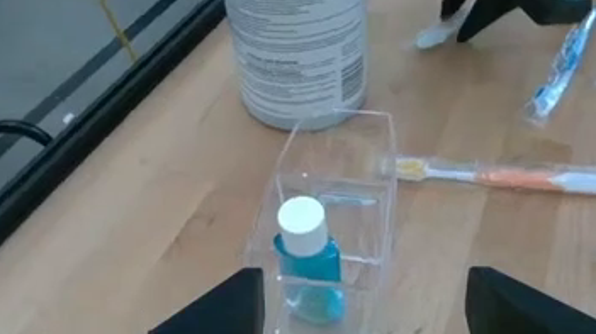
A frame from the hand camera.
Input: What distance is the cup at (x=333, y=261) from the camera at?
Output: 0.284 meters
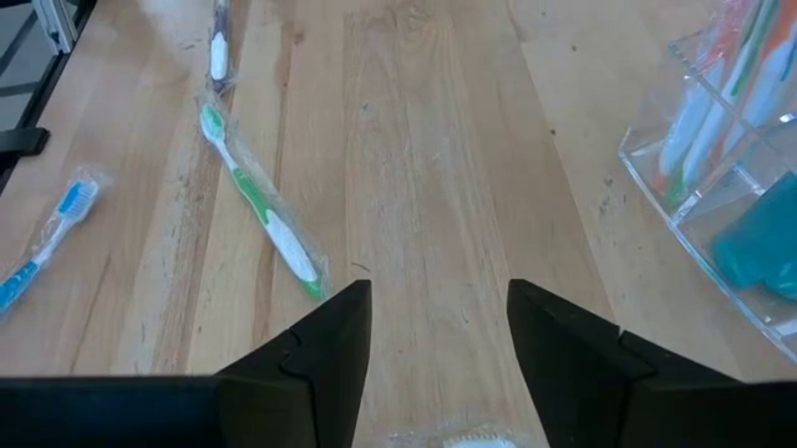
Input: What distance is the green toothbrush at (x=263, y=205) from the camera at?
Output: 0.265 meters
